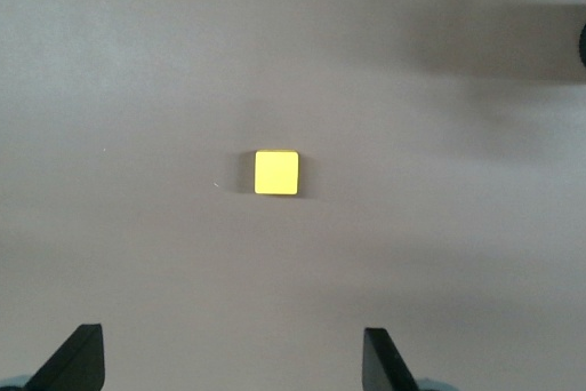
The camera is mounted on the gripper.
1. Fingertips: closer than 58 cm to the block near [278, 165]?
Yes
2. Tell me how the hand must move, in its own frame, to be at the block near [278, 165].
Right 2.7 cm / up 3.3 cm / forward 36.0 cm
